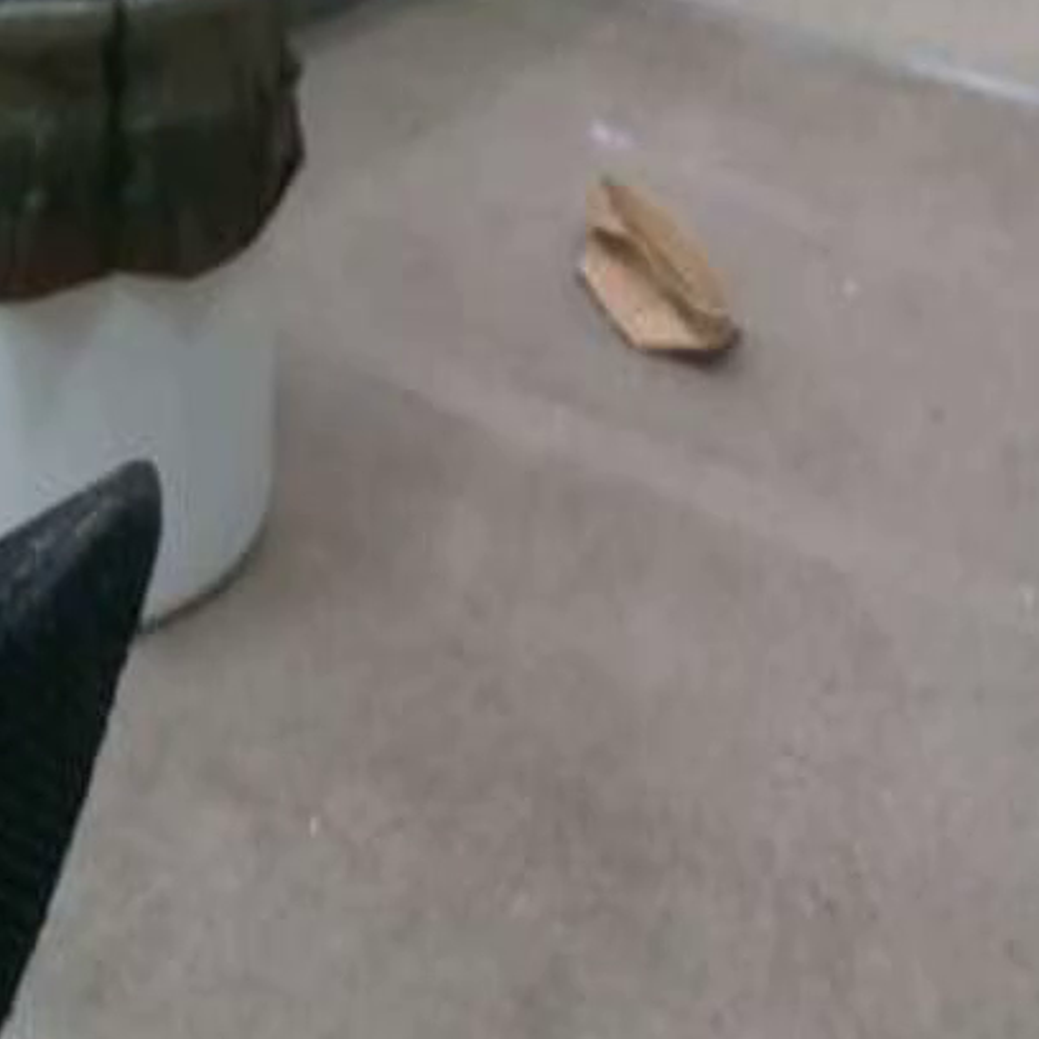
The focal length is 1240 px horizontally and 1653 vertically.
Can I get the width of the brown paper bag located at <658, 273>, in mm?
Probably around 88 mm.

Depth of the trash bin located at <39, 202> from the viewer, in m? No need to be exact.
I'd estimate 0.54 m.

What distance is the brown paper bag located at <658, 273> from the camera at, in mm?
Somewhere near 994 mm.

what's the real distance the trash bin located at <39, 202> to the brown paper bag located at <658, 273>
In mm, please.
My estimate is 540 mm.

